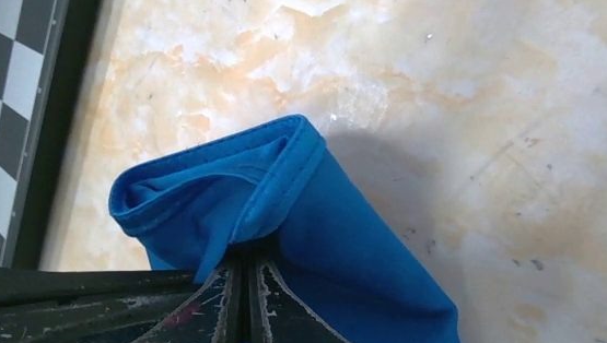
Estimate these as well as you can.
What is the distance between the camera and the spot at pixel (120, 80)?
Options: 0.230 metres | 0.125 metres
-> 0.230 metres
Estimate depth: the spot at pixel (374, 93).
Options: 0.154 metres | 0.559 metres | 0.237 metres | 0.364 metres
-> 0.154 metres
need distance the spot at pixel (374, 93) to the spot at pixel (497, 116)
Options: 0.038 metres | 0.071 metres | 0.020 metres
-> 0.038 metres
How far does the spot at pixel (525, 194) lie from the point of view of this shot?
Options: 0.069 metres | 0.129 metres | 0.020 metres | 0.037 metres
-> 0.129 metres
In three-dimensional space, how far apart are the spot at pixel (413, 190) and the spot at pixel (525, 194)?
Options: 0.030 metres | 0.064 metres | 0.137 metres
-> 0.030 metres
What's the z-distance of the spot at pixel (409, 217) from the camera?
Options: 1.082 metres | 0.284 metres | 0.146 metres | 0.555 metres
-> 0.146 metres
How far does the spot at pixel (413, 190) lie from the point of view of this shot?
Options: 0.309 metres | 0.145 metres | 0.655 metres
-> 0.145 metres
What's the distance to the spot at pixel (497, 116) from the camera position?
Options: 0.306 metres | 0.202 metres | 0.462 metres | 0.134 metres
-> 0.134 metres
